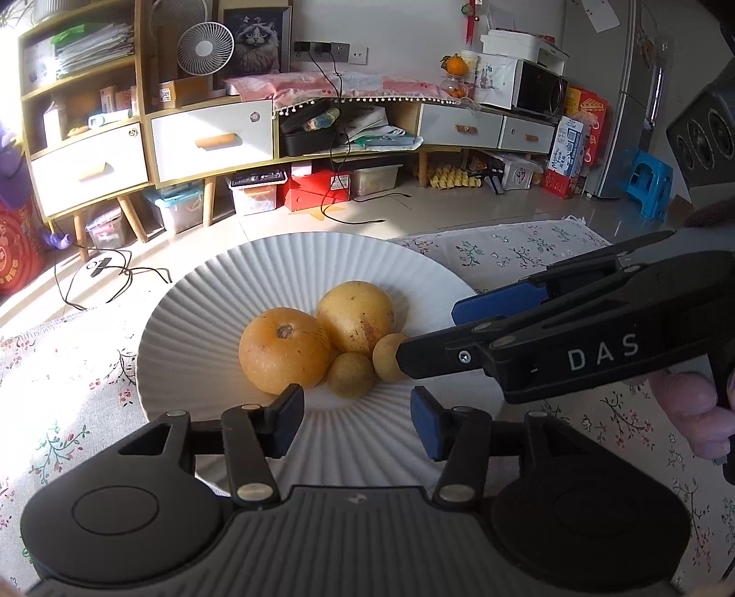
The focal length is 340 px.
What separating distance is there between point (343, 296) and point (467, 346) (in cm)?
9.2

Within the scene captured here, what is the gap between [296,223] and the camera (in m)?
1.041

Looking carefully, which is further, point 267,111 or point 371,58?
point 371,58

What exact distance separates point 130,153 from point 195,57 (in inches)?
13.79

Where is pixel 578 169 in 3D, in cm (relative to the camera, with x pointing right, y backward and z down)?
(120.7, -146.2, -79.2)

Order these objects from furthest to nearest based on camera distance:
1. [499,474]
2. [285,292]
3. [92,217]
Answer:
[92,217] → [285,292] → [499,474]

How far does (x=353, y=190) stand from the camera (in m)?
1.200

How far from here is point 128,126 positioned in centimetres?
66.1

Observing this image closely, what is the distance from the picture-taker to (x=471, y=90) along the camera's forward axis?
1281 millimetres

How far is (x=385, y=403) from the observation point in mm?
182

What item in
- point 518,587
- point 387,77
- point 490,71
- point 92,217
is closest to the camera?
point 518,587

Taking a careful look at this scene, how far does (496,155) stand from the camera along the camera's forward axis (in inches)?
55.30

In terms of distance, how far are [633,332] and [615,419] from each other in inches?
6.91

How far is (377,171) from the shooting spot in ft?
3.907

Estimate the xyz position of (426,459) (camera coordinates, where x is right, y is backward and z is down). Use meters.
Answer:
(0.030, -0.135, 0.062)

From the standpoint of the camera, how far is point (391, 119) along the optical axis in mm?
1150

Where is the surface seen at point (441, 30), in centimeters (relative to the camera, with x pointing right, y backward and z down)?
(37.3, -109.4, -125.8)

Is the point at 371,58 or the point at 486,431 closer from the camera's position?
the point at 486,431

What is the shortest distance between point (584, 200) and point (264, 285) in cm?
207.2

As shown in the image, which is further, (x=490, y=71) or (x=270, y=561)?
(x=490, y=71)

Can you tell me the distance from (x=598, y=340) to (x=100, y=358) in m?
0.271

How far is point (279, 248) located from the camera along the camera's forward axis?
25.1 cm
